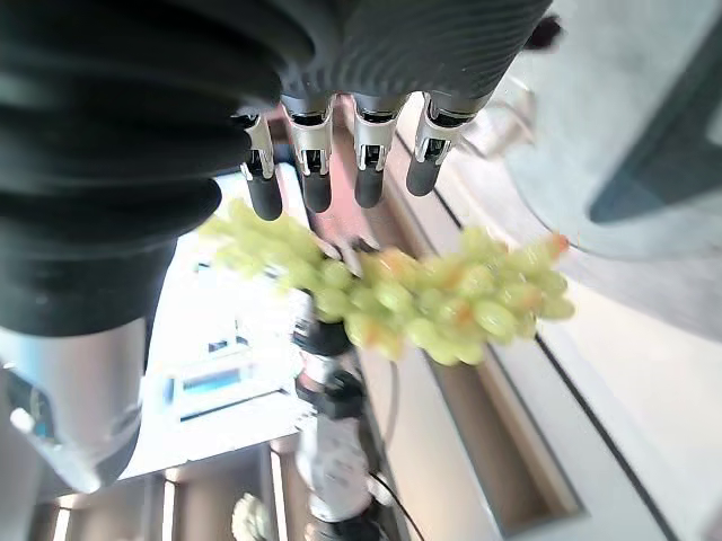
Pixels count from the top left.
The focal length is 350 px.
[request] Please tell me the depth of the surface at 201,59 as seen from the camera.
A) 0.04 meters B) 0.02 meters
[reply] A
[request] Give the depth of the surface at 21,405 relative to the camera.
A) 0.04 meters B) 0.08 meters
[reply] B
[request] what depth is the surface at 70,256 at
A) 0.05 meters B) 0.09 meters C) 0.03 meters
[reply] A
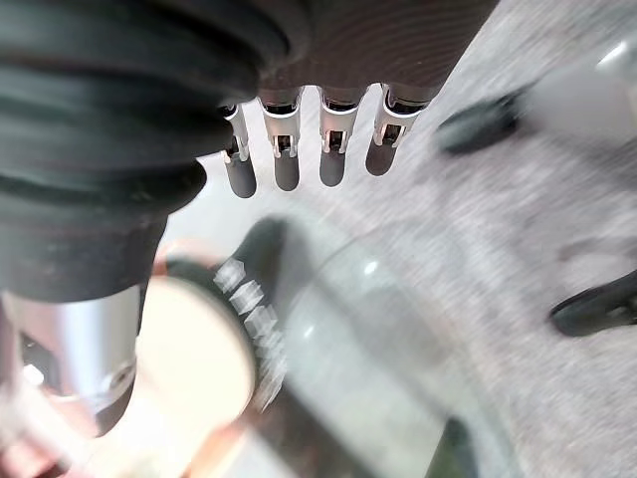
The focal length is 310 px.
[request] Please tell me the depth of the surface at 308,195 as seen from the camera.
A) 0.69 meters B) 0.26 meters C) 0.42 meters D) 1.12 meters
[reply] A
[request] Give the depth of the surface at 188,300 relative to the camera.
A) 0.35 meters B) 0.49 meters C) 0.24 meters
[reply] A
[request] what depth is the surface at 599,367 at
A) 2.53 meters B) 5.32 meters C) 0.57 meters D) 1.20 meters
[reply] C
